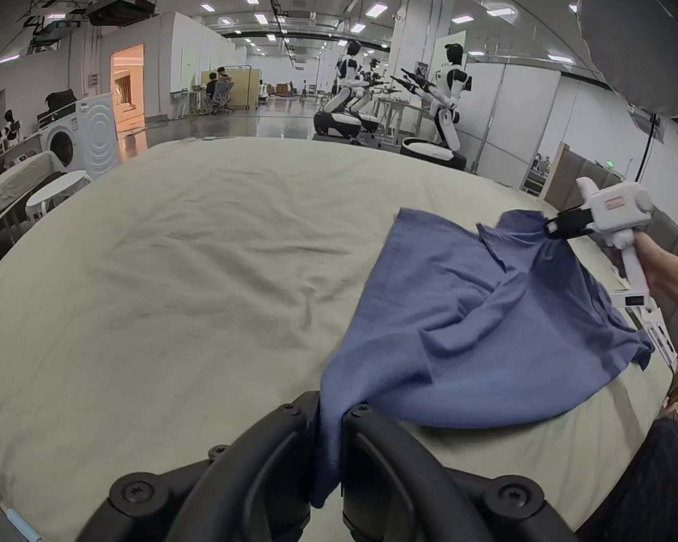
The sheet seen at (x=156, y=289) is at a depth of 23cm.
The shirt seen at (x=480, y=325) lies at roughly 23cm from the camera.
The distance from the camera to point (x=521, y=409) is 15cm.
